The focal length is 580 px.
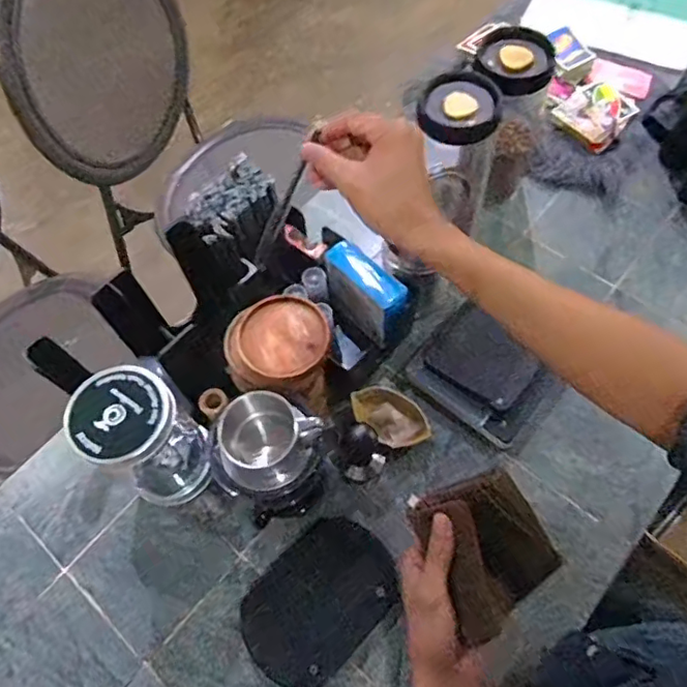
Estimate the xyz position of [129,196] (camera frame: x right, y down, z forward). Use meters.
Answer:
(-0.515, -0.355, 1.401)

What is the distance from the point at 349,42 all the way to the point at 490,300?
2466mm

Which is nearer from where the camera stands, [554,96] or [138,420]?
[138,420]

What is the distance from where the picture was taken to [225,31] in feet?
7.295

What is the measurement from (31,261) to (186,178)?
1.151ft

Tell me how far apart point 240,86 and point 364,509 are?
206.6cm

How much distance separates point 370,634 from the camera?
0.632 meters

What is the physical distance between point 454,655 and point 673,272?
635mm

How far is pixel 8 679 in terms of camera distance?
0.633 metres

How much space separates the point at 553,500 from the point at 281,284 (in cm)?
42.3

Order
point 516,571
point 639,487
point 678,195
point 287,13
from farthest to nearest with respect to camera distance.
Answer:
point 287,13
point 678,195
point 639,487
point 516,571

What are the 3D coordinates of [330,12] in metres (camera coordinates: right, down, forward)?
(-0.056, -1.426, 2.508)

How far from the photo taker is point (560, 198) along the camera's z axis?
866 millimetres

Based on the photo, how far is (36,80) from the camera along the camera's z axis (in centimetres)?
91.2

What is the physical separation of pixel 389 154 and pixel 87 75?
0.752 meters

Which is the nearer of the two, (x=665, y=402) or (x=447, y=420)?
(x=665, y=402)

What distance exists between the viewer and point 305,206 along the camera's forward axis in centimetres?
78.3

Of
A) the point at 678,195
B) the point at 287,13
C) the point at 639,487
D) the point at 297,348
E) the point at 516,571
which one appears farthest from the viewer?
the point at 287,13

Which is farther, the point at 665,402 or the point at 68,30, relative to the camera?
the point at 68,30

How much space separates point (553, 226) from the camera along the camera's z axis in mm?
849

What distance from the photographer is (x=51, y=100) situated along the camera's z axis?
0.940 meters

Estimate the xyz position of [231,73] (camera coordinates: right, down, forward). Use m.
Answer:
(-0.439, -1.054, 2.274)

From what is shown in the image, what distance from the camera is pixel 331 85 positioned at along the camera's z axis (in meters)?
2.089
